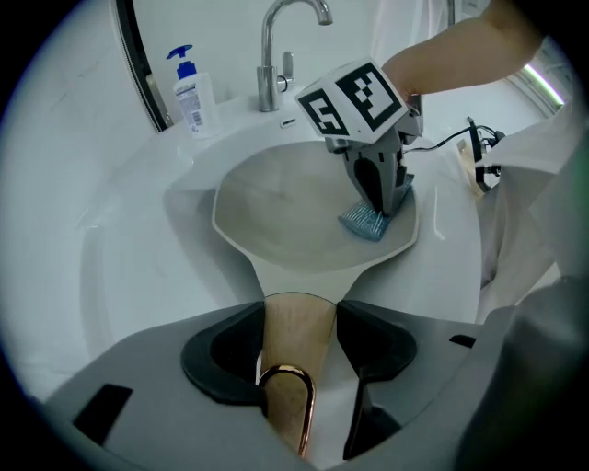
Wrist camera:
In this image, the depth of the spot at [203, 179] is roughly 8.2 inches.
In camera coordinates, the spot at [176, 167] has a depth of 7.0 inches.
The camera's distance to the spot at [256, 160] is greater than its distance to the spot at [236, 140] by 1.3 inches.
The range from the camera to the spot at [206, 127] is 7.2 inches.
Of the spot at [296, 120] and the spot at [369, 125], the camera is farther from the spot at [296, 120].
